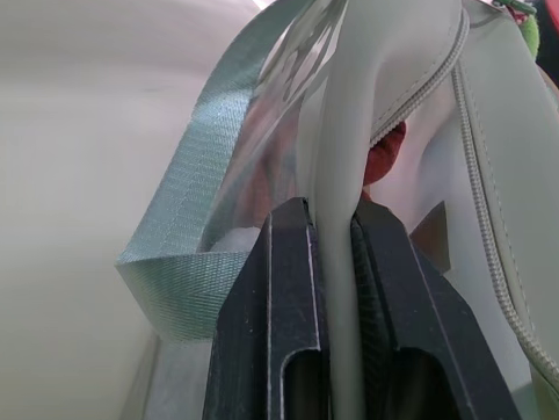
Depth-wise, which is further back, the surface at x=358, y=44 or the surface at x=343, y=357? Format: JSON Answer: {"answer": "surface at x=358, y=44"}
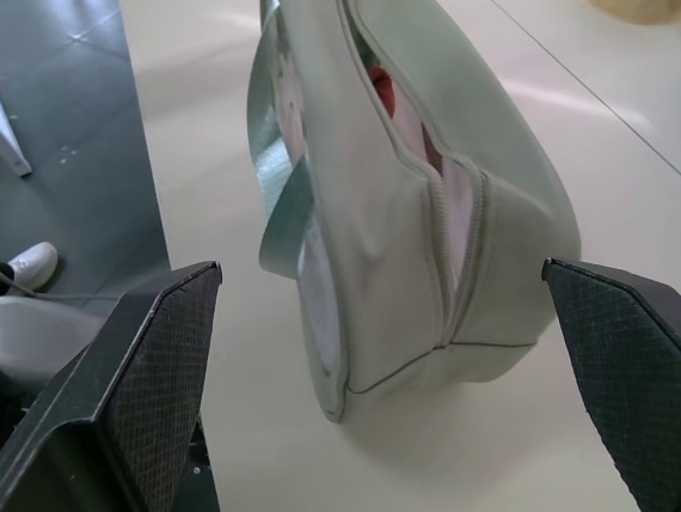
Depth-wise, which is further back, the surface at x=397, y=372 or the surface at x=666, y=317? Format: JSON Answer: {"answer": "surface at x=397, y=372"}
